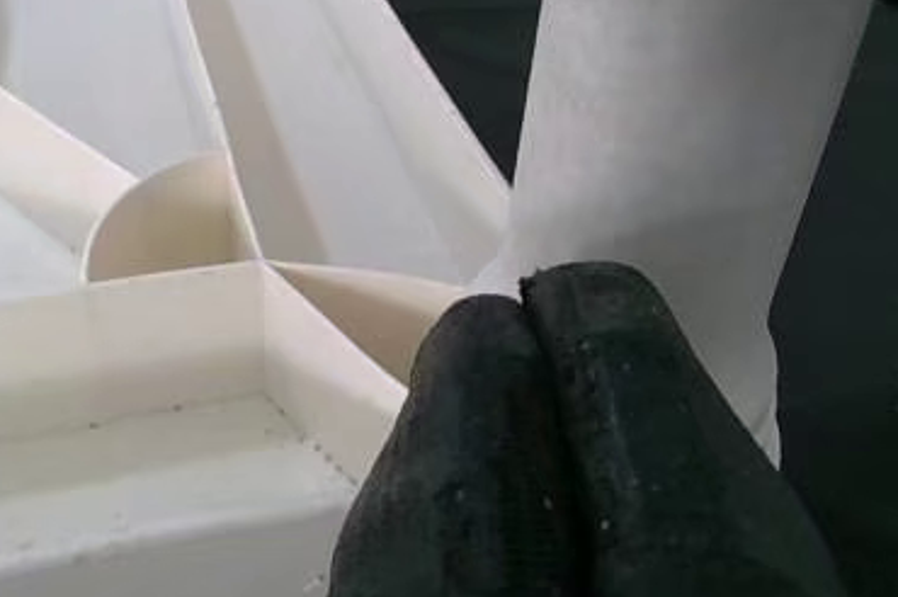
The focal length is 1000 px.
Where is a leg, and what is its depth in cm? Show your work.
Location: (678, 168)
Edges: (520, 149), (801, 207)
Apparent size = √((801 − 520)² + (207 − 149)²) = 287 px
Physical size ≈ 3.2 cm
Distance from the camera = focal length × physical size / apparent size = 1000 × 3.2 / 287 = 11.1 cm
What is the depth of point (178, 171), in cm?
18.7
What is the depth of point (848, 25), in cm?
10.0
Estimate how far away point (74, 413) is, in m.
0.17
